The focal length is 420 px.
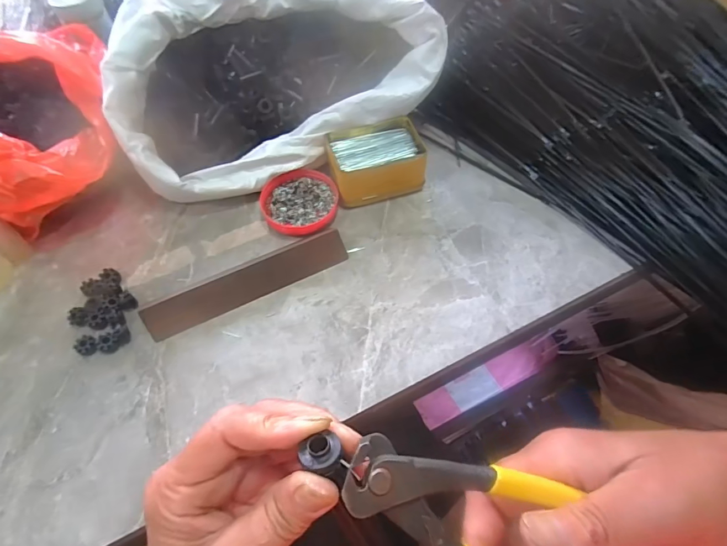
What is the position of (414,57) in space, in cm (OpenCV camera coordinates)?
(5.8, -24.8, 47.9)

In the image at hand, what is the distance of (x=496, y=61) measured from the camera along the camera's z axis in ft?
1.89

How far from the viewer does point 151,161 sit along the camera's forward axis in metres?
0.47

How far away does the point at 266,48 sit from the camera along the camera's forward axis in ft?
1.77

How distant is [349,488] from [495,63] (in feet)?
1.92

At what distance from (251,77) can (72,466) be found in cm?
46.1

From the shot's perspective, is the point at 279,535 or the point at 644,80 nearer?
the point at 279,535

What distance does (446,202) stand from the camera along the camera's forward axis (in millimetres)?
517

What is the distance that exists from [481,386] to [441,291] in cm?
83.1

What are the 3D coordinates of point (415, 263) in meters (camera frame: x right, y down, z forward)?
(0.058, -0.011, 0.469)

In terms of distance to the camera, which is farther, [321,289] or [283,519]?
[321,289]

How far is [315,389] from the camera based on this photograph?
39.0 cm

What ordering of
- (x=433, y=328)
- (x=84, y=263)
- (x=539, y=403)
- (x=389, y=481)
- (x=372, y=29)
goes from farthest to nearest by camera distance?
(x=539, y=403), (x=372, y=29), (x=84, y=263), (x=433, y=328), (x=389, y=481)

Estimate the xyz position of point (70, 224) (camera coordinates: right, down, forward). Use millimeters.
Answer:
(-358, -59, 510)

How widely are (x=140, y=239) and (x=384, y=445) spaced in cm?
43.5

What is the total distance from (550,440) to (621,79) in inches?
20.11

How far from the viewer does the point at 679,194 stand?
18.48 inches

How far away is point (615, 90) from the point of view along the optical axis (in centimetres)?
51.3

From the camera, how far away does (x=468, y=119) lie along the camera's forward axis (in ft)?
1.88

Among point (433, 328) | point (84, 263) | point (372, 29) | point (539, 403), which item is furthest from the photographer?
point (539, 403)

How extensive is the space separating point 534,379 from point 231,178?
3.150 feet

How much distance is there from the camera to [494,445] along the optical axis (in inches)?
42.99

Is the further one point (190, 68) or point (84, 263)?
point (190, 68)
